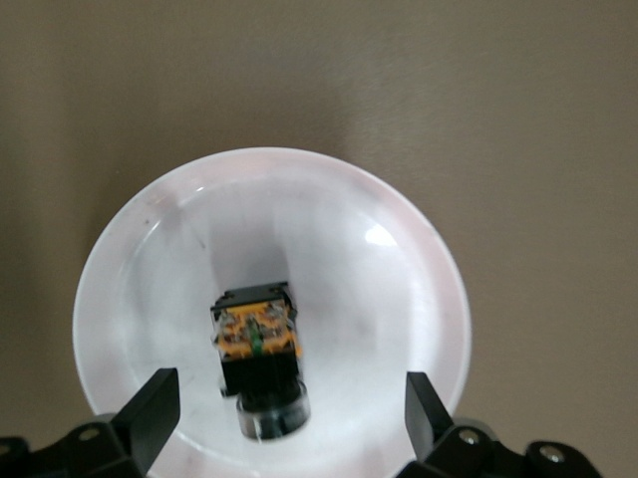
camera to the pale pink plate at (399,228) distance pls Roughly 18 cm from the viewpoint.
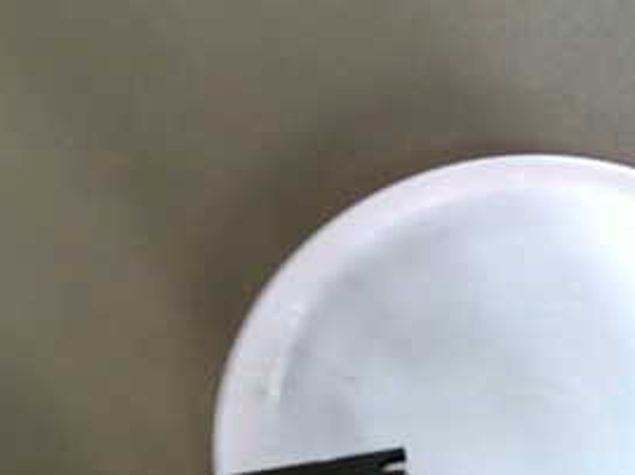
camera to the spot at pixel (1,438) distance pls Roughly 30 cm from the viewpoint.
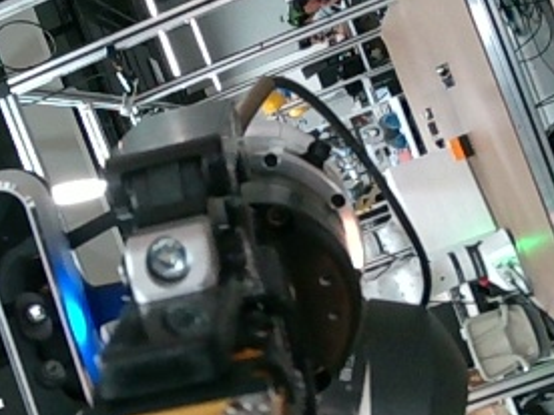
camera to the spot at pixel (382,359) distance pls Roughly 41 cm from the viewpoint.
